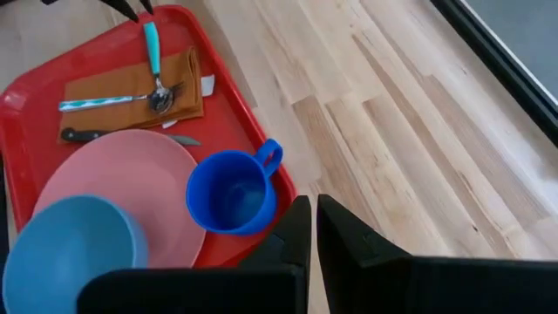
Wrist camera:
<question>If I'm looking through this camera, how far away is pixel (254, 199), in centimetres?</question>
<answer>Approximately 36.9 cm.</answer>
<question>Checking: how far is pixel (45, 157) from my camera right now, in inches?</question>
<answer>Approximately 17.0 in.</answer>
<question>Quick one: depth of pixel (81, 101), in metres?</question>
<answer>Approximately 0.451 m.</answer>
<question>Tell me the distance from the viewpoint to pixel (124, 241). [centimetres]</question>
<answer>Approximately 35.9 cm.</answer>
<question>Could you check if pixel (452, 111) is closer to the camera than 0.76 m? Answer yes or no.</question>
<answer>Yes.</answer>
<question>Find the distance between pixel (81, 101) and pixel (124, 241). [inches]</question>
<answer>Approximately 9.8 in.</answer>
